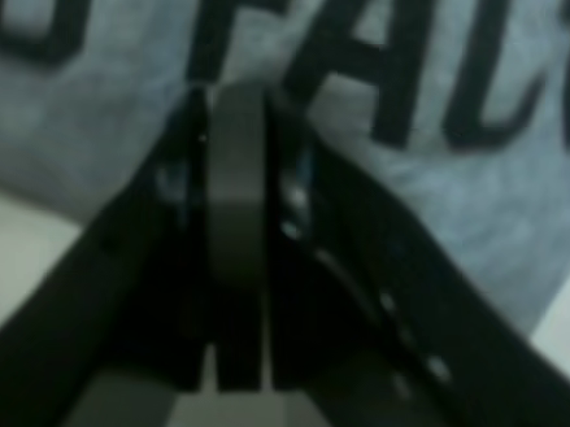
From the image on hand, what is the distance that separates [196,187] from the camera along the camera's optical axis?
0.094 meters

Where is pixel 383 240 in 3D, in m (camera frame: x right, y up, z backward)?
(0.012, -0.003, -0.084)

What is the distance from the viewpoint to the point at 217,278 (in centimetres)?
9.3

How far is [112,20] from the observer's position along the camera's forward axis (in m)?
0.149

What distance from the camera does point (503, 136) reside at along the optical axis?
147mm

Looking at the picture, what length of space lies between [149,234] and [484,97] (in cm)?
8.7

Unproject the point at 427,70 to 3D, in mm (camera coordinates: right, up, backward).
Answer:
(29, 29, -145)

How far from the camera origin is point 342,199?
0.089 metres

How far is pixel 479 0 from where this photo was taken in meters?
0.142

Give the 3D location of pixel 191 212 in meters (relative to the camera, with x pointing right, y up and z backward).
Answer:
(-0.012, 0.000, -0.093)

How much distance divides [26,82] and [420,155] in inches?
3.35

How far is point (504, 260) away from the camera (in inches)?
5.93

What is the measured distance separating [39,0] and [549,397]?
0.130 m

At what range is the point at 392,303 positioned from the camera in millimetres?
74

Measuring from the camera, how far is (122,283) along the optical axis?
0.078m
